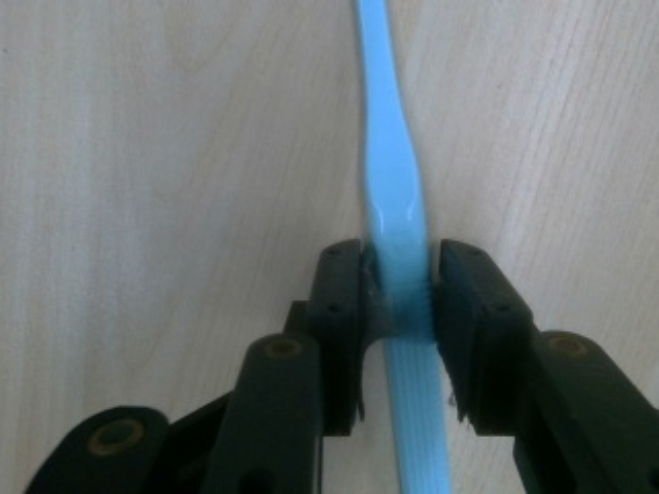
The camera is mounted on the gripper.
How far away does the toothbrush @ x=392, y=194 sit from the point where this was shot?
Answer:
0.109 m.
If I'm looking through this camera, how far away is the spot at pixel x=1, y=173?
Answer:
0.118 m.
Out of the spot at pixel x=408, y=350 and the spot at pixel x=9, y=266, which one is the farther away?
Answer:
The spot at pixel x=9, y=266.
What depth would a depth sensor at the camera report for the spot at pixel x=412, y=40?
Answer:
0.100 m.
